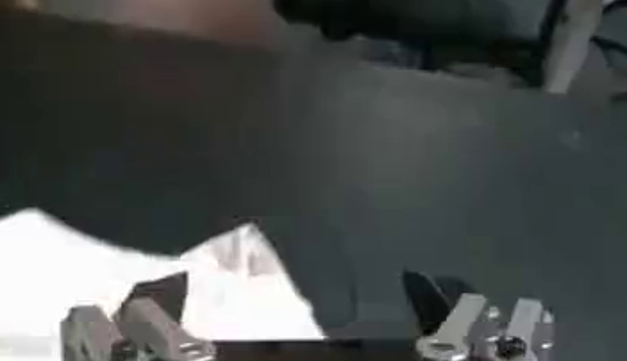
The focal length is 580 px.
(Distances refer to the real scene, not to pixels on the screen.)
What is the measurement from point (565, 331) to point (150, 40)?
0.422 metres

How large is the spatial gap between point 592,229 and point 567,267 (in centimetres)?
4.7

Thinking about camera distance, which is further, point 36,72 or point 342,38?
point 342,38

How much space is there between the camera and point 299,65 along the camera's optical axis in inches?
21.18

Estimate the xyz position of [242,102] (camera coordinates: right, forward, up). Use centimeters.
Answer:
(-6.0, 47.9, 6.5)

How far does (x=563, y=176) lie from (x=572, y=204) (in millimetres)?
33

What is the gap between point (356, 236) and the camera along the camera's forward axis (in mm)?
376

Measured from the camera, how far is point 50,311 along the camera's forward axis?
0.275 m

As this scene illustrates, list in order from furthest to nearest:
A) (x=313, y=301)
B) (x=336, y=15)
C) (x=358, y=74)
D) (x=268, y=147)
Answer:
(x=336, y=15) → (x=358, y=74) → (x=268, y=147) → (x=313, y=301)

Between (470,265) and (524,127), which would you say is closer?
(470,265)

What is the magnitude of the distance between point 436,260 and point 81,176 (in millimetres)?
241

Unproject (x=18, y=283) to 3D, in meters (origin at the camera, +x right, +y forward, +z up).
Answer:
(-0.146, 0.280, -0.051)

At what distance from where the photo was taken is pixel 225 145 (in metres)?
0.433

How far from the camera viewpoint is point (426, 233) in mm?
386

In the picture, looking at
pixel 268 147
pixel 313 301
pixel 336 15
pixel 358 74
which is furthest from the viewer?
pixel 336 15

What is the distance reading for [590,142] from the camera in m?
0.493

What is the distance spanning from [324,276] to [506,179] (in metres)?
0.172

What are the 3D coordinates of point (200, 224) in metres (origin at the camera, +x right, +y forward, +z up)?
(-0.072, 0.367, -0.027)

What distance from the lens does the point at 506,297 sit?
35.2 cm

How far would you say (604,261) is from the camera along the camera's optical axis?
15.21 inches

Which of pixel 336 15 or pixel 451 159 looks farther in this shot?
pixel 336 15

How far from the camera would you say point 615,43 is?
102.49 inches

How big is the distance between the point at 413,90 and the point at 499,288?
22.1 cm
